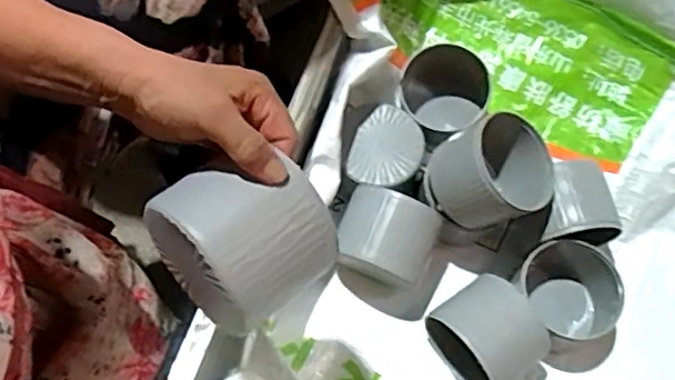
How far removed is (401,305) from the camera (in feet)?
2.478

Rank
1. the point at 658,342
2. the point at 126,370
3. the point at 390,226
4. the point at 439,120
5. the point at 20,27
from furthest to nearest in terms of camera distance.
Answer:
the point at 439,120 > the point at 658,342 > the point at 390,226 > the point at 126,370 > the point at 20,27

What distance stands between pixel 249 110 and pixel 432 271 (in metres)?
0.439

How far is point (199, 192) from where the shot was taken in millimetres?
403

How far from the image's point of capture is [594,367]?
74.3 cm

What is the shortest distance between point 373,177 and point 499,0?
28.8 cm

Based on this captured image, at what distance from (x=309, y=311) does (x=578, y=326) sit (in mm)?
312

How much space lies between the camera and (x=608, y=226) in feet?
2.307

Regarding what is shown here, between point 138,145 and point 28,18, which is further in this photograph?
point 138,145

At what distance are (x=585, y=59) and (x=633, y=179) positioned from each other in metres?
0.163

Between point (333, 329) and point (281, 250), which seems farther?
point (333, 329)

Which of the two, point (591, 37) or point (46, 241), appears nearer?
point (46, 241)

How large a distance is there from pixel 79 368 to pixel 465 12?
637 millimetres

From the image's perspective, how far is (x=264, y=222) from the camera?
0.396 meters

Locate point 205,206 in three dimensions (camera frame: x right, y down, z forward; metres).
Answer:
(-0.079, 0.010, 0.397)

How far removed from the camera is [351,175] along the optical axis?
0.750 metres

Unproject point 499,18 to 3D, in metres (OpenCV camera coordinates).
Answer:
(0.205, -0.218, 0.842)

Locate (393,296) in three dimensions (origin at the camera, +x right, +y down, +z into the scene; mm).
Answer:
(64, 122, 760)

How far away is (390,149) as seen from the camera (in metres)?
0.757

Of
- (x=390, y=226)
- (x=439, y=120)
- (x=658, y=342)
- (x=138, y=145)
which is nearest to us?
(x=138, y=145)

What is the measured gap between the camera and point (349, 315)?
0.756 metres

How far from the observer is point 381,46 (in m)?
0.733

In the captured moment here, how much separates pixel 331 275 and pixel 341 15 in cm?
29.4
